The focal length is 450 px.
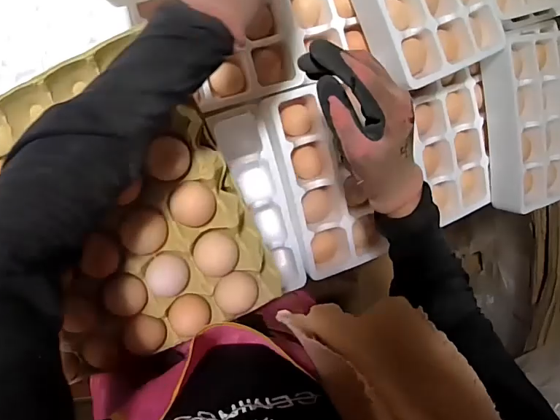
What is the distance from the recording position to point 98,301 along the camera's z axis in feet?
1.31

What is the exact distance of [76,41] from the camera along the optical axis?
18.13 inches

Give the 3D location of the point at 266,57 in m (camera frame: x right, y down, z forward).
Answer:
(-0.013, -0.186, 0.532)

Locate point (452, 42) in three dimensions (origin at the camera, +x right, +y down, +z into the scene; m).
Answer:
(0.243, -0.201, 0.540)

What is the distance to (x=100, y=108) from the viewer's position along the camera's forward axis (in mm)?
243

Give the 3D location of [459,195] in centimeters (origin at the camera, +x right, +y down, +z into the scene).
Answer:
(27.3, -0.7, 63.8)

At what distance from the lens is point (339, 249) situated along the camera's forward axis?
24.93 inches

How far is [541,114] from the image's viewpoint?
578 millimetres

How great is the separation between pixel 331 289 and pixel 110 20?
1.01m

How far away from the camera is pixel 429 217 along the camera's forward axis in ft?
1.26

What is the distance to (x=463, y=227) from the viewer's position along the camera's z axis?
1.68 meters

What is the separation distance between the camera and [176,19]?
27.8cm

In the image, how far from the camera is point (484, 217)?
150.4cm

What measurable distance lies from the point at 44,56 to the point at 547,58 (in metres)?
0.71
